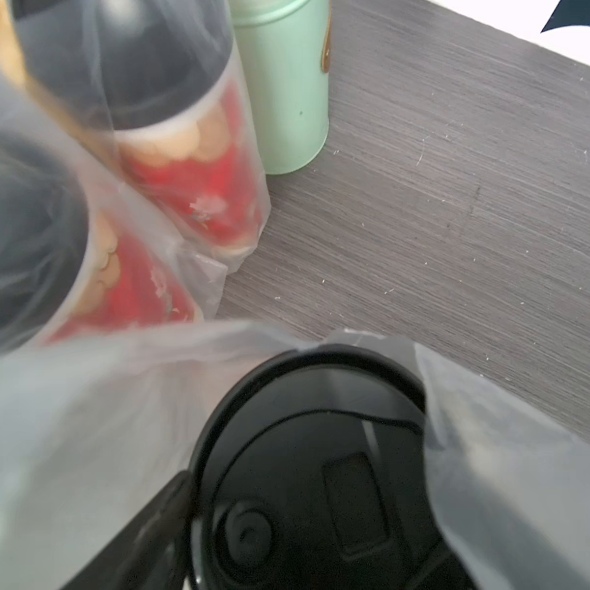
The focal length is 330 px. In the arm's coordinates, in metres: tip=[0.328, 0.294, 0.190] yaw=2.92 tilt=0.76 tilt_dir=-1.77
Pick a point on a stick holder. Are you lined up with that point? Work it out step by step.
Stick holder: pixel (286, 86)
Going straight down, the gripper lands at: (334, 486)
Gap right in the picture ≈ -0.035 m
Gap up in the picture ≈ 0.219 m
Picture right, in the arm's axes = (cos(yaw), sin(yaw)) = (cos(2.92), sin(2.92)) = (-0.976, 0.220)
Picture up, in the arm's axes = (-sin(yaw), cos(yaw)) = (-0.220, -0.976)
Move = gap right × picture right + gap up × picture up = -0.035 × (-0.976, 0.220) + 0.219 × (-0.220, -0.976) = (-0.014, -0.221) m
Goal = tip + move = (0.328, 0.294) + (-0.014, -0.221) = (0.314, 0.073) m
Distance to move = √((-0.014)² + (-0.221)²) = 0.221 m
Lined up (within 0.02 m)? 0.221 ≥ 0.02, so no
